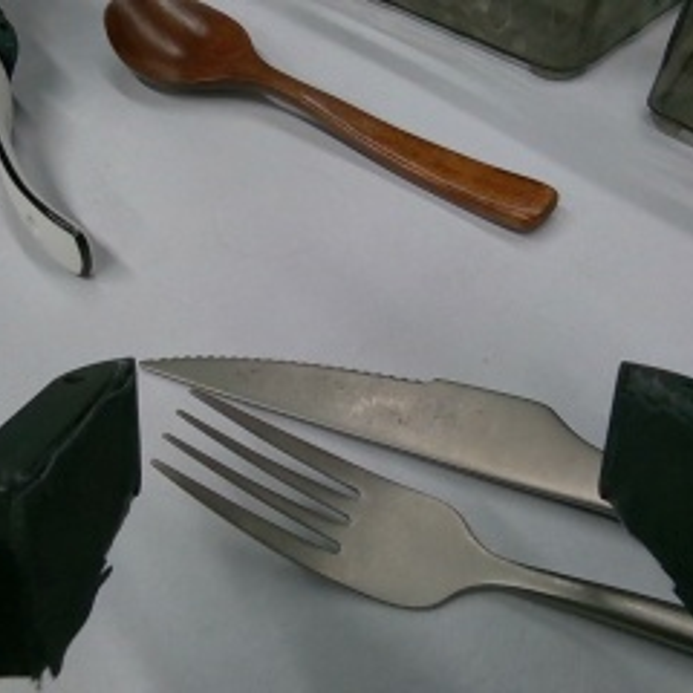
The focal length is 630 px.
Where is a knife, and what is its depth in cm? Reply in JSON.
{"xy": [495, 434], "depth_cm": 13.3}
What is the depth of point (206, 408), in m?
0.147
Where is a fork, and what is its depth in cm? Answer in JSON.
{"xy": [388, 541], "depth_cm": 12.3}
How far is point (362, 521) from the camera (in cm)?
12.6
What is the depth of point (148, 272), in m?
0.176
